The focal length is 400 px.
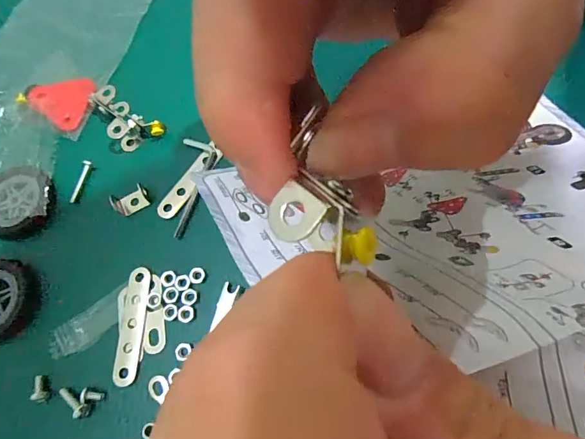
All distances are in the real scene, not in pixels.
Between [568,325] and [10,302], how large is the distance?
213 mm

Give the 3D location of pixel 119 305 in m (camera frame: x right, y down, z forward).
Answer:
(-0.077, 0.038, 0.181)

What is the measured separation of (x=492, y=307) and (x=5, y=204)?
0.219 meters

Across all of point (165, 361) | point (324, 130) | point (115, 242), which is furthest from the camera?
point (115, 242)

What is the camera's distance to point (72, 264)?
0.192m

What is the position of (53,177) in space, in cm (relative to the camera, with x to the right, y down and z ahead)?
(-12.2, -2.1, 20.7)

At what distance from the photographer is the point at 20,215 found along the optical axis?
199mm

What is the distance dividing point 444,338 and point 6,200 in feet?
0.700

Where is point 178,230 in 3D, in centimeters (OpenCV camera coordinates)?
(-5.3, 0.5, 18.9)

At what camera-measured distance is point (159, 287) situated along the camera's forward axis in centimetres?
18.1

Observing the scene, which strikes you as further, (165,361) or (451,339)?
(165,361)

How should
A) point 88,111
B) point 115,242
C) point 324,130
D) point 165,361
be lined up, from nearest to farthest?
point 324,130 < point 165,361 < point 115,242 < point 88,111

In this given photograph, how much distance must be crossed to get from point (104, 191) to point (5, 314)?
0.227 feet

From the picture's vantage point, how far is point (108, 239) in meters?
0.195

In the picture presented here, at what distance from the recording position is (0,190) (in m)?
0.203

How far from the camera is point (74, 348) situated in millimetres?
176

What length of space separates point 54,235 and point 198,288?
0.079m

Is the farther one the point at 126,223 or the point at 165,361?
the point at 126,223

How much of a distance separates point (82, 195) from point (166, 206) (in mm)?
46

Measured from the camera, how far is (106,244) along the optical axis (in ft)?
0.635

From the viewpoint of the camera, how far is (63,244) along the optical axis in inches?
7.71

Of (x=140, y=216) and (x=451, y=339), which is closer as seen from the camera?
(x=451, y=339)

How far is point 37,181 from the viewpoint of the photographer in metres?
0.206
